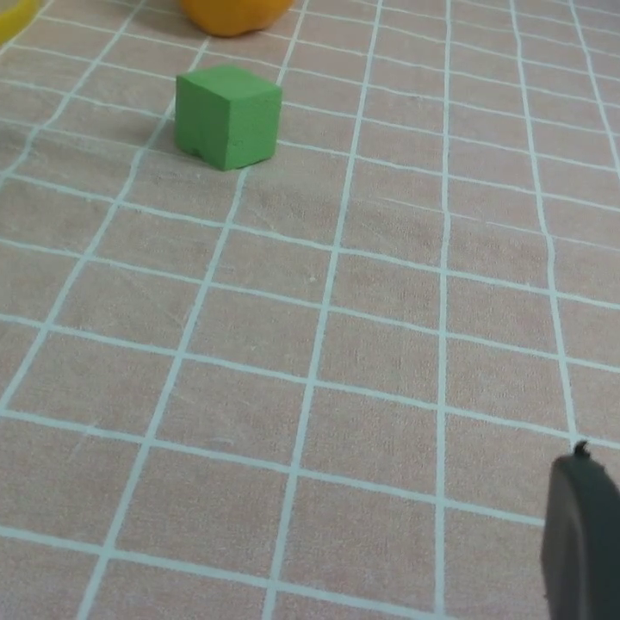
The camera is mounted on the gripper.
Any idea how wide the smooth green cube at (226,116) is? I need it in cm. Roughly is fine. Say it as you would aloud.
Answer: Five centimetres.
